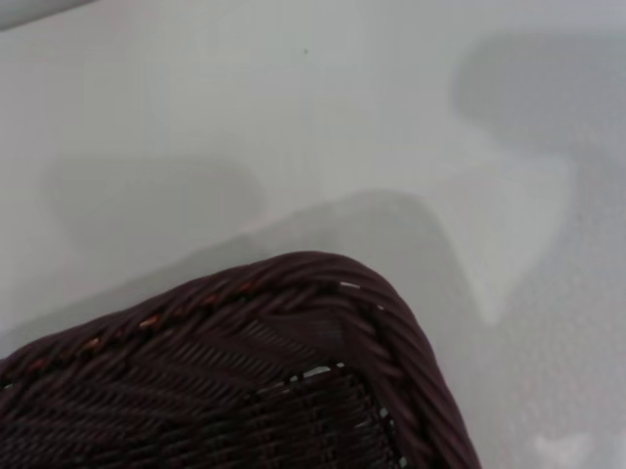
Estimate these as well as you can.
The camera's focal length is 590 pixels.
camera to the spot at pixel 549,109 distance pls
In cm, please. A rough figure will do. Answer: Depth: 29 centimeters.
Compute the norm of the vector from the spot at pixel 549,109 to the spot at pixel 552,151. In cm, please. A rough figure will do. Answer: Roughly 2 centimeters in a straight line.
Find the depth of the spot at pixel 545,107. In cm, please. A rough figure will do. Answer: The depth is 29 centimeters.
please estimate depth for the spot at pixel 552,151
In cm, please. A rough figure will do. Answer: Close to 28 centimeters.
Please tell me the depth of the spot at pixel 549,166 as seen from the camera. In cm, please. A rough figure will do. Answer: It's 28 centimeters away.
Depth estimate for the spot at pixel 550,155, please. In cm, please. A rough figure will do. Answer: Roughly 28 centimeters.
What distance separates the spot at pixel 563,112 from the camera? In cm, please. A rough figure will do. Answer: Depth: 28 centimeters.
